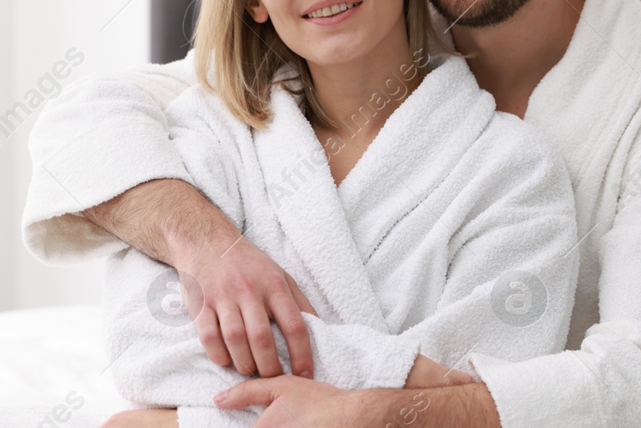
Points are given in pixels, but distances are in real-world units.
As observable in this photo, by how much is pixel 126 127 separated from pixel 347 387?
415mm

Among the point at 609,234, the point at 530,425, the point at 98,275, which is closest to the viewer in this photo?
the point at 530,425

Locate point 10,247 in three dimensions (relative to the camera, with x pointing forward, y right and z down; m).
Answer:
(3.94, -1.04, 0.11)

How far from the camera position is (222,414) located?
1186 millimetres

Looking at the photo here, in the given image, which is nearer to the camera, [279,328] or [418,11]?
[279,328]

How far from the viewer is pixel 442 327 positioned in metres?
1.22

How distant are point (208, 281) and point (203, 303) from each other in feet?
0.08

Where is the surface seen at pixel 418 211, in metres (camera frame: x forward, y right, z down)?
(1.29, 0.11, 0.00)

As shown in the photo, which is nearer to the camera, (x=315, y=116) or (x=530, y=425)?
(x=530, y=425)

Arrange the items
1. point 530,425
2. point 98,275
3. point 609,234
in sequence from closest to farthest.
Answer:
point 530,425 → point 609,234 → point 98,275

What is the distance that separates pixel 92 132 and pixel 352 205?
32 centimetres

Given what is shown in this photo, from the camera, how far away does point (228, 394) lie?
3.87ft

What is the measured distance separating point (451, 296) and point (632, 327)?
0.19m

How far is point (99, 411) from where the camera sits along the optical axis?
66.8 inches

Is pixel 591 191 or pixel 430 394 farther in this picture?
pixel 591 191

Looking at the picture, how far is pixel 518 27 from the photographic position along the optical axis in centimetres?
154

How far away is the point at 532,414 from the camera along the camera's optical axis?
113cm

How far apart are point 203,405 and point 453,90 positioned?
0.48 m

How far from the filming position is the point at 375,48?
1.43 m

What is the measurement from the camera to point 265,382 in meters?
1.17

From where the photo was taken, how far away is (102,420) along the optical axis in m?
1.39

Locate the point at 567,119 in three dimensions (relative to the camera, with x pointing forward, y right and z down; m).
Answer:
(1.43, 0.31, -0.12)

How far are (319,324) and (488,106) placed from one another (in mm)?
365
